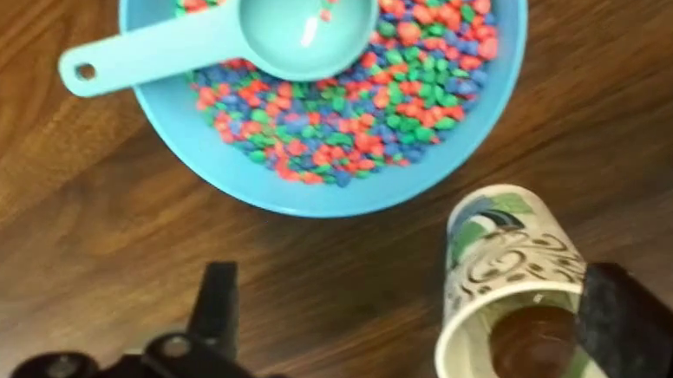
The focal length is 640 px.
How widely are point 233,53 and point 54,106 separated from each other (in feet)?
0.512

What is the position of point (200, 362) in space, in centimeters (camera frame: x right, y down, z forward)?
(-2.4, 3.0, 10.8)

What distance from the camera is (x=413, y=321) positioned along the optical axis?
44.3cm

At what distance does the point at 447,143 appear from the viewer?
312mm

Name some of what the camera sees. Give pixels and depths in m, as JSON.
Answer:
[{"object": "scoop", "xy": [308, 10], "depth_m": 0.297}, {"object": "cropped bowl", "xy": [325, 202], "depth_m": 0.334}, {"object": "cup", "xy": [508, 257], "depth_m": 0.310}]

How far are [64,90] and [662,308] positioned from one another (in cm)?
33.2

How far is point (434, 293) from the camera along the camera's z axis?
1.410 ft

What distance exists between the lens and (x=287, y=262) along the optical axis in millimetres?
424

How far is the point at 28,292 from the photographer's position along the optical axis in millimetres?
454

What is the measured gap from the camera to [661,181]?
378mm

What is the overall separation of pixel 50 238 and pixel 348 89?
0.810 ft

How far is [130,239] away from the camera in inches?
16.57

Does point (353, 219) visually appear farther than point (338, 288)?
No

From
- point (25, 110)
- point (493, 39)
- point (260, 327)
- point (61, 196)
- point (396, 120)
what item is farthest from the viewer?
point (260, 327)

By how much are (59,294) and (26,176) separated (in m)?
0.102

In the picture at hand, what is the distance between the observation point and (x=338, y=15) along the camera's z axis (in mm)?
296

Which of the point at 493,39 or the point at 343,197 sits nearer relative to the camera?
the point at 493,39

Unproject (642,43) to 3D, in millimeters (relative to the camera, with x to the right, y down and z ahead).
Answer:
(155, -74, 342)
